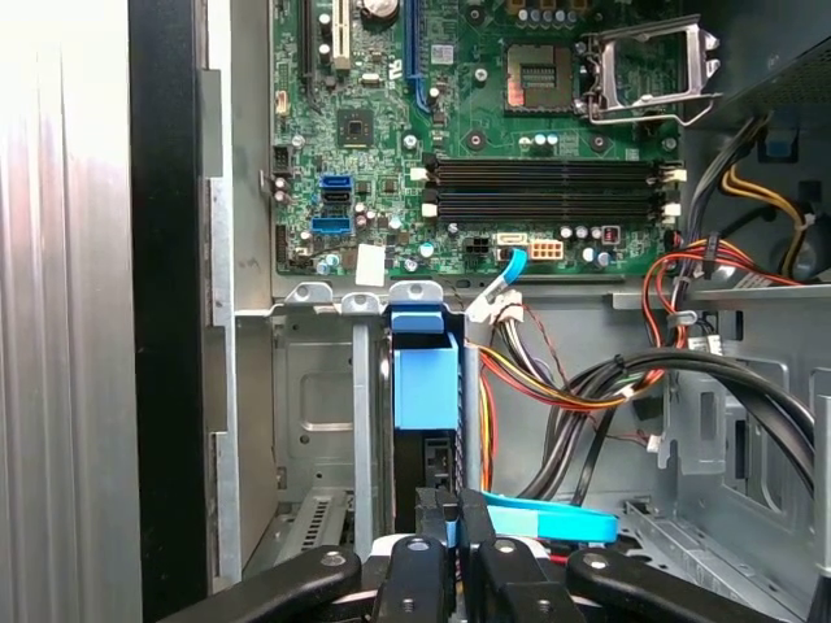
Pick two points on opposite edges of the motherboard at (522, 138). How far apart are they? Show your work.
Actual size ≈ 24.5 cm
Edges: (273, 138), (677, 138)
Size in the image = 677 − 273 = 404 px
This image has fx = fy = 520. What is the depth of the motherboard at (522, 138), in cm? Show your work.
Depth = focal length × actual size / size in the image = 520 × 24.5 / 404 = 31.5 cm
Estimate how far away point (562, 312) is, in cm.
32.5
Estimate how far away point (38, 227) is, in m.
0.318
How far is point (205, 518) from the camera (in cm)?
14.9
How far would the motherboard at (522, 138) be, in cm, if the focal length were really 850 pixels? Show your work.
Depth = focal length × actual size / size in the image = 850 × 24.5 / 404 = 51.5 cm
